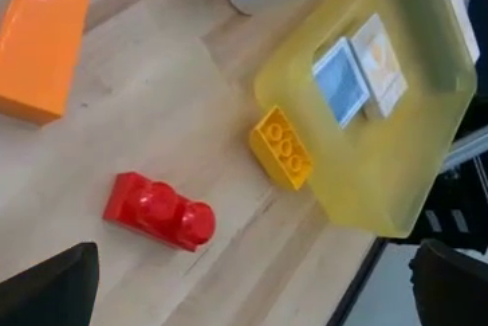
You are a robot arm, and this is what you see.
For a two-finger grasp, how wide is the red block?
~1.3 inches.
What is the true length of the red block, not its size in pixels?
~2.7 inches.
Need the farther of the red block and the orange wedge from the camera.
The red block.
Compute the norm of the vector from the orange wedge at (23, 44) to the red block at (161, 209).
~4.4 inches.
